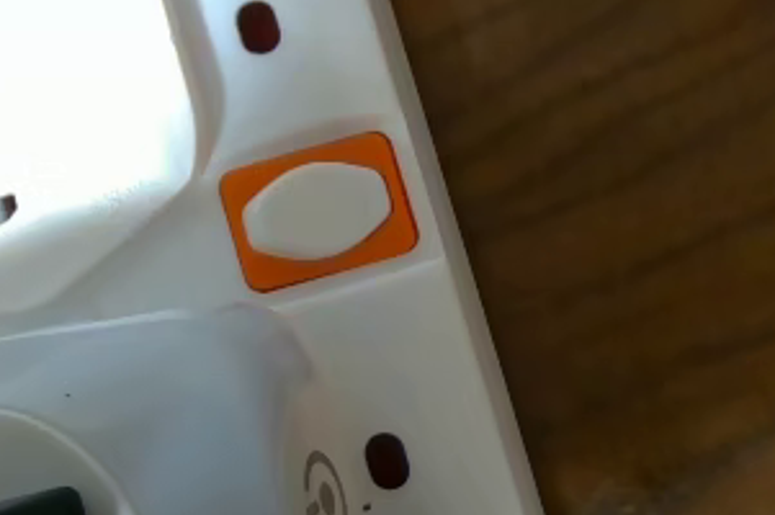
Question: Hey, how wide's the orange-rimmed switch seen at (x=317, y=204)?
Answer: 0.015 m

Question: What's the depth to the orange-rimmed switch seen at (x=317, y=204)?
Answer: 0.102 m

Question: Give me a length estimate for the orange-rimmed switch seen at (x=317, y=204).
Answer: 0.022 m

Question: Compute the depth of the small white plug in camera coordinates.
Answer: 0.104 m

